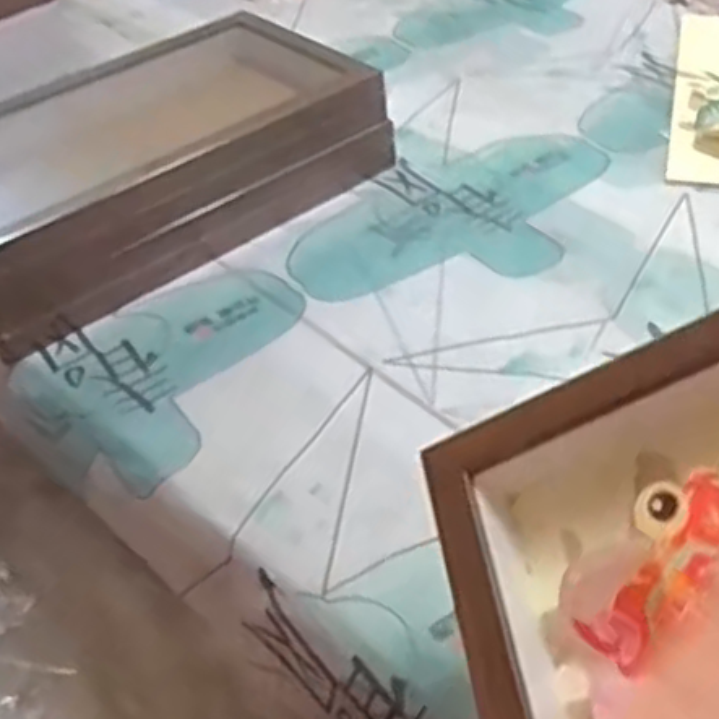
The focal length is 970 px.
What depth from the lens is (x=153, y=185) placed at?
0.689 m

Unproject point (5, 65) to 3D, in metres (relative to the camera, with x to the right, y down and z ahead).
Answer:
(-0.403, -0.336, 1.114)

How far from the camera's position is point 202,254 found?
74.6 cm

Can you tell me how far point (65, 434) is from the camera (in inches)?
25.84

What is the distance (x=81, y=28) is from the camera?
1177 millimetres

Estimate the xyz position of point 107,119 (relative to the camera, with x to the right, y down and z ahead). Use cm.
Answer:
(-21.0, -20.1, 81.5)

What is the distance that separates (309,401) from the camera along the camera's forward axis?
2.033 feet

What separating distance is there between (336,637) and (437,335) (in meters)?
0.224

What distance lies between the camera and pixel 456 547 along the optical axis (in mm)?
378

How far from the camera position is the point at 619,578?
1.204 ft

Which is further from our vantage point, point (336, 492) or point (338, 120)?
point (338, 120)

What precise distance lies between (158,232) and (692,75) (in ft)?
1.686

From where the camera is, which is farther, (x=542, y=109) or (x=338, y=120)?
(x=542, y=109)

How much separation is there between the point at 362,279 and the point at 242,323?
0.305 feet

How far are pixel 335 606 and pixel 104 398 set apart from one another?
0.749 feet

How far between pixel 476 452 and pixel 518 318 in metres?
0.283

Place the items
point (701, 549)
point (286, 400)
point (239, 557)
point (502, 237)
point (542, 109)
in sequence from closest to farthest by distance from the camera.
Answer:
point (701, 549) → point (239, 557) → point (286, 400) → point (502, 237) → point (542, 109)

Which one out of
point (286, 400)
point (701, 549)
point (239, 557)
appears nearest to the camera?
point (701, 549)

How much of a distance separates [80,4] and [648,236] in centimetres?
83.2

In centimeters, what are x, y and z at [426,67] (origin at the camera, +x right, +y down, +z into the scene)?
(6.8, -29.9, 97.0)

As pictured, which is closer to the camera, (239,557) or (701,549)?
(701,549)

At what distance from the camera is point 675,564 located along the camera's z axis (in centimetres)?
34.8

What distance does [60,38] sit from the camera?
1158 mm
